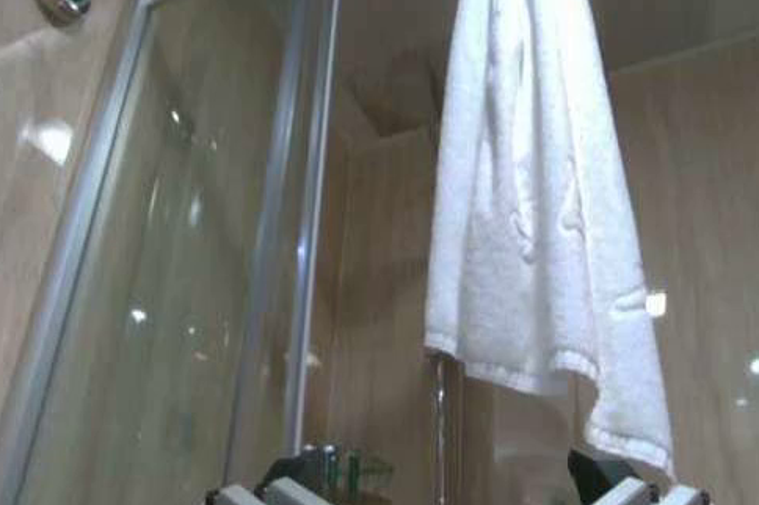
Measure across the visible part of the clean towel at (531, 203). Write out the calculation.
Real span ≈ 25.1 cm
Opposite edges: (434, 221), (625, 187)
Span in pixels = √((625 - 434)² + (221 - 187)²) = 194 px
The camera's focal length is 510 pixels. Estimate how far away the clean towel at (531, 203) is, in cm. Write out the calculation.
Distance from the camera = focal length · real span / span in pixels = 510 · 25.1 / 194 = 66.0 cm
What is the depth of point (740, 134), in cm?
141.3
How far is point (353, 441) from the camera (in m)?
1.542
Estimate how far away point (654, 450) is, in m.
0.518
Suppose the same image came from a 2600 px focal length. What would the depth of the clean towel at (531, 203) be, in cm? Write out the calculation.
Distance from the camera = focal length · real span / span in pixels = 2600 · 25.1 / 194 = 336.4 cm
